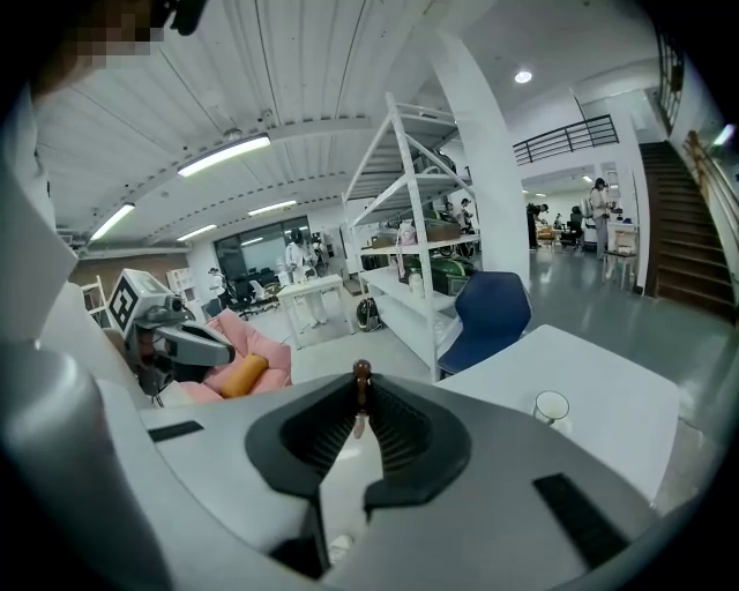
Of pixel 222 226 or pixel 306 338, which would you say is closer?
pixel 306 338

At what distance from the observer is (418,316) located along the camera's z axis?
201.5cm

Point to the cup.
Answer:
(553, 405)

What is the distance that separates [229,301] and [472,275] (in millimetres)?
5345

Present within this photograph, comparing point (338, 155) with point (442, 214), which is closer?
point (442, 214)

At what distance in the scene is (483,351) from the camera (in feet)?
2.859

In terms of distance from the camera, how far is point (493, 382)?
0.426 metres

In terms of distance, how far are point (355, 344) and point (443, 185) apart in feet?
6.190

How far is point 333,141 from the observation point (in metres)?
2.309

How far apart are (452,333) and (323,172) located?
3955 millimetres

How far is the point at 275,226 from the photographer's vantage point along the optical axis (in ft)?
15.434

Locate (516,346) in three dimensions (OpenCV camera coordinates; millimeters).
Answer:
(553, 208, 524)

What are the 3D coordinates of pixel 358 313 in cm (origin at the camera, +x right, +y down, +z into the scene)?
(-13.3, 30.2, 236.0)

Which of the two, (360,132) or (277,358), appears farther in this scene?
(360,132)

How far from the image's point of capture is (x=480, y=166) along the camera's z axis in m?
0.845

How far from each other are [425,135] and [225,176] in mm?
3232

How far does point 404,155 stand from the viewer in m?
0.838

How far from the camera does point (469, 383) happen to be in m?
0.453
